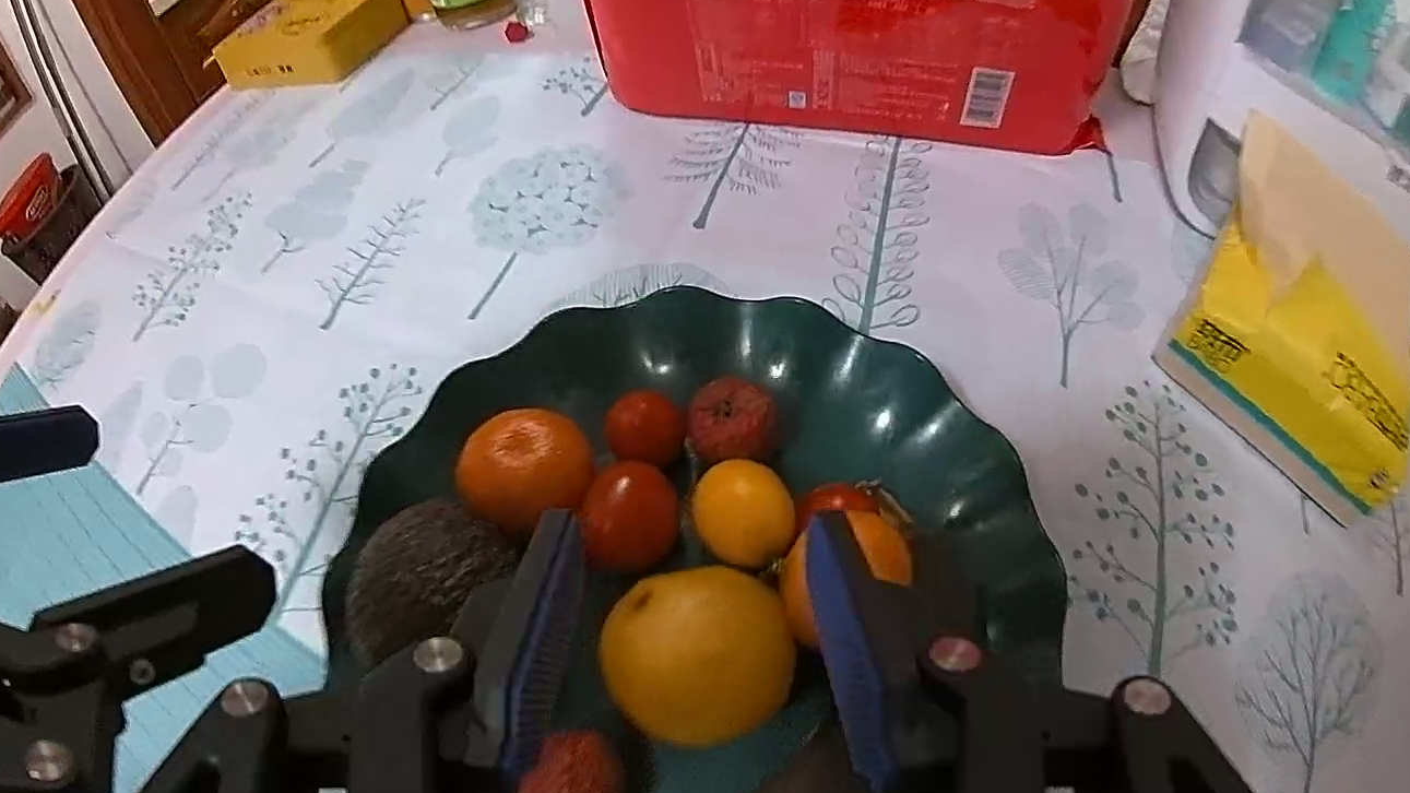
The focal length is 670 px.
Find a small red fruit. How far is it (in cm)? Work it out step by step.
Location: (730, 412)
Endpoints: (689, 421), (776, 417)
Apparent size = √((776 - 689)² + (421 - 417)²) = 87 px
True size ≈ 2.9 cm
Distance from the camera = focal length · true size / apparent size = 670 · 2.9 / 87 = 22.3 cm
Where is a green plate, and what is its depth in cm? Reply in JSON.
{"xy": [863, 407], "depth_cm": 23.3}
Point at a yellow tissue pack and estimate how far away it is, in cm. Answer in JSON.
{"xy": [1251, 357], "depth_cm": 19.9}
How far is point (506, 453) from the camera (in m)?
0.208
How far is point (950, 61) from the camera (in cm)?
29.0
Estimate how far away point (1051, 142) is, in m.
0.322
